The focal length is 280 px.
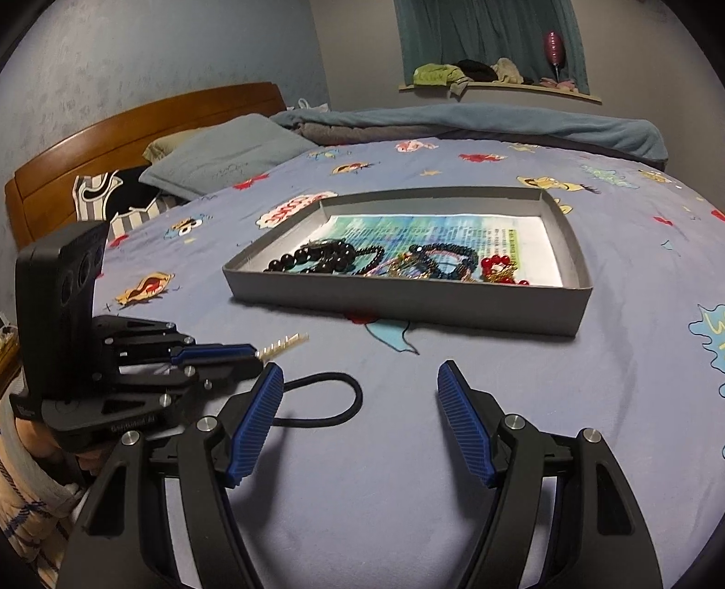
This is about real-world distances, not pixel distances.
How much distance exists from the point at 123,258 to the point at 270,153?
695mm

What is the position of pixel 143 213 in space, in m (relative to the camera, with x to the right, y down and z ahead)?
(-0.757, -0.284, 0.738)

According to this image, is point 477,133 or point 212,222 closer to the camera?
point 212,222

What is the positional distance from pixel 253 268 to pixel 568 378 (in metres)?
0.286

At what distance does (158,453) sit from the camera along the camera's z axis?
5.9 centimetres

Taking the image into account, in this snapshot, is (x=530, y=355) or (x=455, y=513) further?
(x=530, y=355)

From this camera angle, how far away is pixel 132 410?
9.7cm

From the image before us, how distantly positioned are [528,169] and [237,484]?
659mm

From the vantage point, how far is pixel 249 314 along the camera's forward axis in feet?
0.741

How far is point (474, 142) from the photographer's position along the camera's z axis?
844 millimetres

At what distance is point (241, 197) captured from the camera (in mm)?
606

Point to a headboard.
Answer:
[130,143]

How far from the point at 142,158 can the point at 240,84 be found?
795mm

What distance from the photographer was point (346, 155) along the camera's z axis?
0.860 meters

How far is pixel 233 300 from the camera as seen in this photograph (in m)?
0.254

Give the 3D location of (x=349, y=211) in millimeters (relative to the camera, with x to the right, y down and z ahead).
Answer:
(-17, -110, 365)

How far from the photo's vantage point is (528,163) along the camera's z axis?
52.8 cm

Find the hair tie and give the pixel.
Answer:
[324, 401]

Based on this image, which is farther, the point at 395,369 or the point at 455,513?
the point at 395,369
